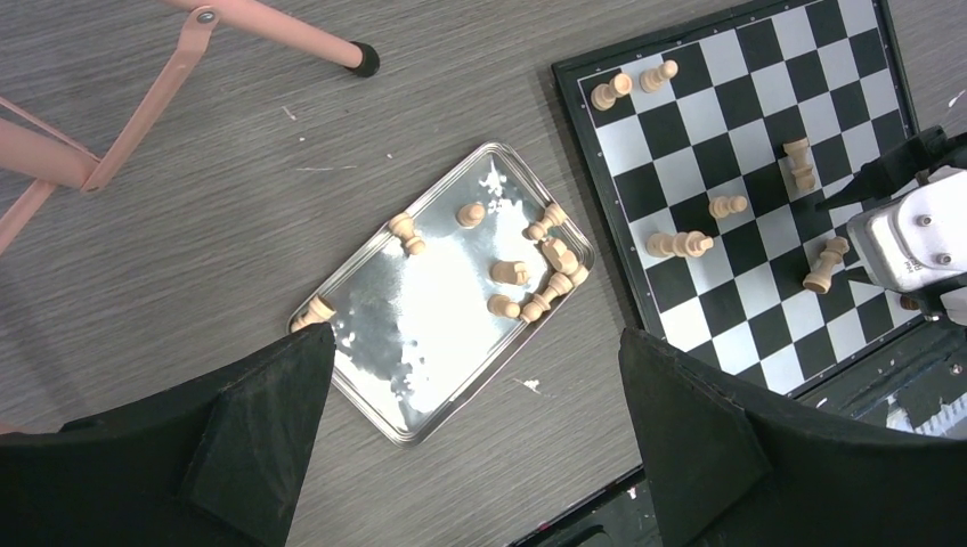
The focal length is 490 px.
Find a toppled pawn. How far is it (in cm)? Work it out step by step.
Pixel: (663, 73)
Opposite edges: (640, 86), (677, 67)
Span in the image = √((677 - 640)² + (86 - 67)²) = 42 px
Actual span ≈ 2.7 cm
Depth = focal length × actual span / span in the image = 490 × 2.7 / 42 = 31.5 cm
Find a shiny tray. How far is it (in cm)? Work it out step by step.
Pixel: (424, 347)
Opposite edges: (342, 392), (549, 194)
Span in the image = √((549 - 342)² + (392 - 194)²) = 286 px
Actual span ≈ 19.6 cm
Depth = focal length × actual span / span in the image = 490 × 19.6 / 286 = 33.6 cm
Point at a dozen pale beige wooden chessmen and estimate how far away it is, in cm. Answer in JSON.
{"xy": [817, 282], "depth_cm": 38.4}
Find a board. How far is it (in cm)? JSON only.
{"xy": [790, 68], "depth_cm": 39.0}
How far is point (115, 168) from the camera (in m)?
0.25
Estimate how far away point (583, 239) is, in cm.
35.8
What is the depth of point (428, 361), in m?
0.34
